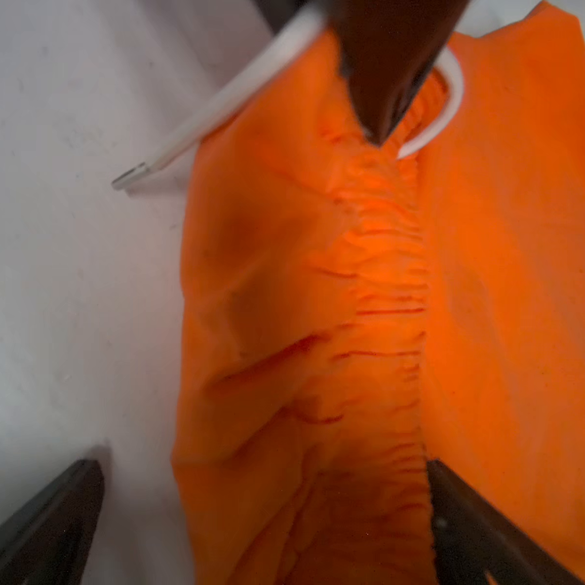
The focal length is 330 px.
Estimate the left/right move needed to align the gripper with the fabric seen at (500, 230). Answer in cm.
Answer: right: 13.9 centimeters
Quick check: fingertips to the fabric seen at (500, 230), along the approach axis, how far? Answer in cm.
Answer: about 12.1 centimeters
Wrist camera view: which way, up or down, to aim the gripper at the fabric seen at (500, 230)?
Answer: up
